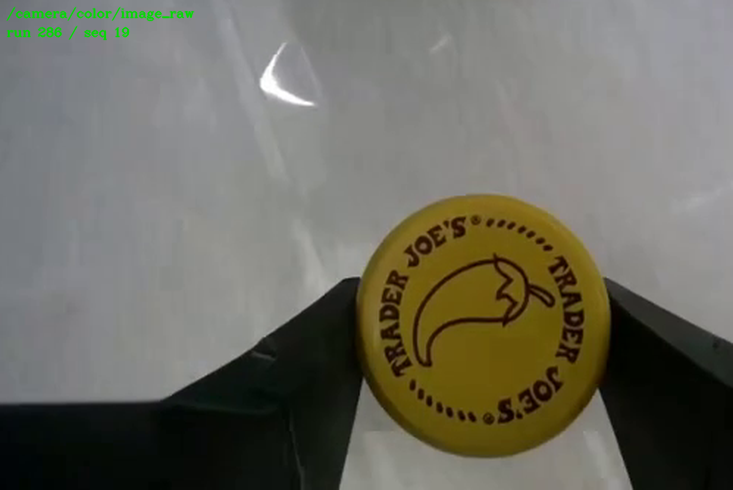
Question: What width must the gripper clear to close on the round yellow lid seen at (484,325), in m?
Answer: 0.045m or so.

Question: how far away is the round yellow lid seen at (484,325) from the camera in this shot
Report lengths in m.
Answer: 0.087m.

